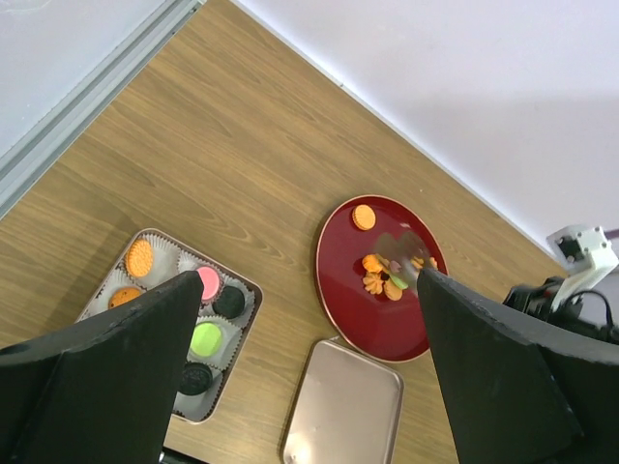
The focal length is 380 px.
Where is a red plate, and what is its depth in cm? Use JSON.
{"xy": [383, 328], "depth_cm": 65.9}
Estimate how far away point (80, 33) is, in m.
0.493
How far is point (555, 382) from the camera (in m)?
0.065
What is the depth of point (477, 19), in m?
0.616
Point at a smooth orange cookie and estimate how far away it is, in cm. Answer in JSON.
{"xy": [138, 260], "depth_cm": 46.5}
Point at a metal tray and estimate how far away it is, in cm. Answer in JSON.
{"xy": [344, 420], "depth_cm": 57.4}
